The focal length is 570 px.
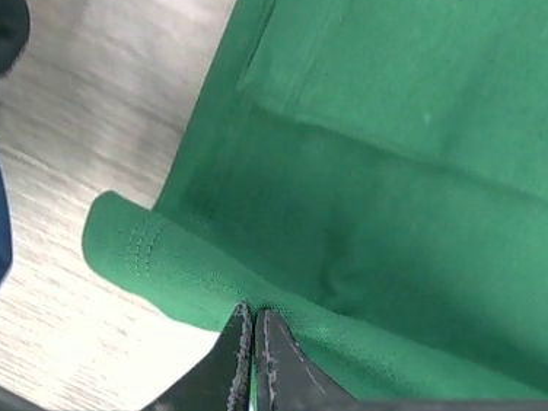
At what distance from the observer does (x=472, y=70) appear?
209mm

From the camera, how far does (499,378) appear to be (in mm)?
225

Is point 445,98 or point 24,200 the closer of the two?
point 445,98

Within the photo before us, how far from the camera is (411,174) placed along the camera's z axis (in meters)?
0.217

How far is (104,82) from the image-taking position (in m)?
0.229

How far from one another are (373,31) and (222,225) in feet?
0.302

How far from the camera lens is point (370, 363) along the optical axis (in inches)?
6.80

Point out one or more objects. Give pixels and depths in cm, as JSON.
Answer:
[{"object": "hem", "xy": [153, 254], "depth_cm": 16.2}]

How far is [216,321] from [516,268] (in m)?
0.124

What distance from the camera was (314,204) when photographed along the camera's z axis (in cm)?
22.4

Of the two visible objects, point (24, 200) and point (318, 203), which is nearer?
point (318, 203)

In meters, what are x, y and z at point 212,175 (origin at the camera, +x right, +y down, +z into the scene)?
(-0.024, -0.011, 0.226)

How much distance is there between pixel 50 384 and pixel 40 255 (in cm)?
6.8

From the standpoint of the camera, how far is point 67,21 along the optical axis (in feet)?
0.734

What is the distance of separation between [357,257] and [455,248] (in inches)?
1.48

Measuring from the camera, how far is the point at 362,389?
174 millimetres

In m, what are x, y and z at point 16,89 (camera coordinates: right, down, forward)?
(-0.104, -0.047, 0.234)

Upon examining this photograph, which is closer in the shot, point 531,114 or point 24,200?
point 531,114
